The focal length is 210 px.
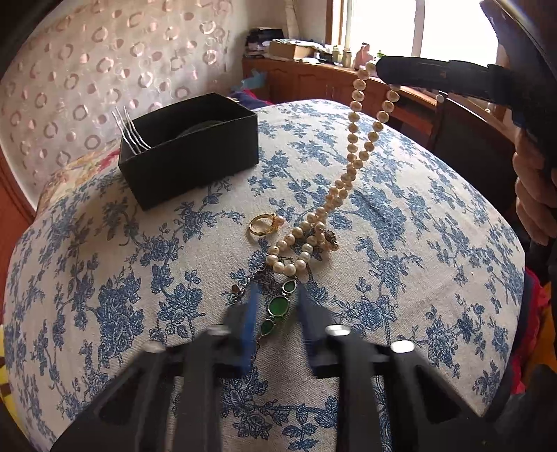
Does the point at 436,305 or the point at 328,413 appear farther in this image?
the point at 436,305

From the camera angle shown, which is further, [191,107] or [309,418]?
[191,107]

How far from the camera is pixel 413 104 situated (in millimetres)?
870

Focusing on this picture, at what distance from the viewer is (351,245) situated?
0.154m

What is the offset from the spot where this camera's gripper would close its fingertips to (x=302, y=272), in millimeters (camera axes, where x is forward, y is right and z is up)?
(9, 16, 11)

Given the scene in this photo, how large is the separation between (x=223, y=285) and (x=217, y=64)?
2189 mm

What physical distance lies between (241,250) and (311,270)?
0.164 feet

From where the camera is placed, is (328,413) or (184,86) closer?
(328,413)

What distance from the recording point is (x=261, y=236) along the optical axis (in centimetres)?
15.7

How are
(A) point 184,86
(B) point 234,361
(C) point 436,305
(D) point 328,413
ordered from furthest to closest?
(A) point 184,86 → (C) point 436,305 → (D) point 328,413 → (B) point 234,361

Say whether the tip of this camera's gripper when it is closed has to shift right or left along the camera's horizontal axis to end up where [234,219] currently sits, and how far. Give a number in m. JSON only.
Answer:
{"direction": "left", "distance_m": 0.034}

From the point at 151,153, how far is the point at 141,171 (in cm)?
1.7

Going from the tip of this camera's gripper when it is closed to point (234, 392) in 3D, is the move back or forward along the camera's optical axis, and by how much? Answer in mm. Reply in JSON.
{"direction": "back", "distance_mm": 38}

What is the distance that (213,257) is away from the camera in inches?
5.74

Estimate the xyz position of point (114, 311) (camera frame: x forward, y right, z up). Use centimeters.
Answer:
(11.4, -11.8, -5.4)

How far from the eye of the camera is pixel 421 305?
0.400ft

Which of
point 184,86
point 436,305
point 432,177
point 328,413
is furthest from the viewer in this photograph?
point 184,86

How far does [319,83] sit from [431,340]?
5.292 feet

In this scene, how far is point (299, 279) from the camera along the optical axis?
137 mm

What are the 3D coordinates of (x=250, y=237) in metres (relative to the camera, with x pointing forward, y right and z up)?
(0.156, -0.020, -0.001)

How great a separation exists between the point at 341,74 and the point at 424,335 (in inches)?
58.42

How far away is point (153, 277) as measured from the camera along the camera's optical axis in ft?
0.436

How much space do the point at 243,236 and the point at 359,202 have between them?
0.352 feet

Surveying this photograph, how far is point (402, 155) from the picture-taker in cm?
24.4

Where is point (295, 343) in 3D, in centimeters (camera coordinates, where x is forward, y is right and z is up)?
(11.1, 1.0, -6.1)

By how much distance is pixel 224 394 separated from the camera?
91 mm

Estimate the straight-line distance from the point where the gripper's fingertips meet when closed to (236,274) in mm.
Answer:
30
